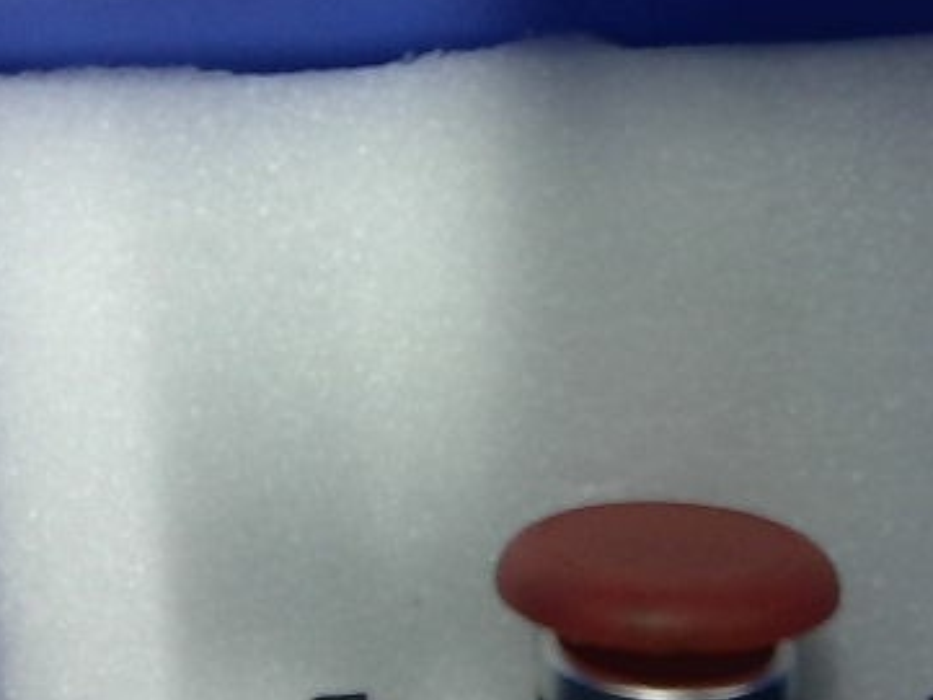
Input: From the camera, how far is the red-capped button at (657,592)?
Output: 15.4 centimeters
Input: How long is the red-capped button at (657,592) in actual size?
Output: 4.5 centimeters
